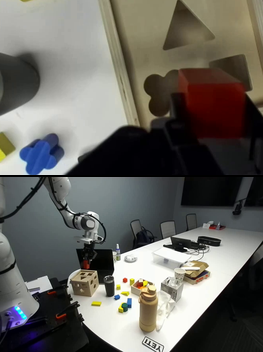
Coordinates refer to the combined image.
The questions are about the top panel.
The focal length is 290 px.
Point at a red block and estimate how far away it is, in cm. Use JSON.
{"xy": [212, 103], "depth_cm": 14.5}
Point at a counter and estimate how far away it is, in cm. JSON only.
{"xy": [73, 31], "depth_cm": 37.2}
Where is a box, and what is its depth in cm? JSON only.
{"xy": [172, 60], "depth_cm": 25.5}
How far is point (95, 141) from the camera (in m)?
0.379
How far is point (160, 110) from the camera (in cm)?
25.7
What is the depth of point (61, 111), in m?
0.374
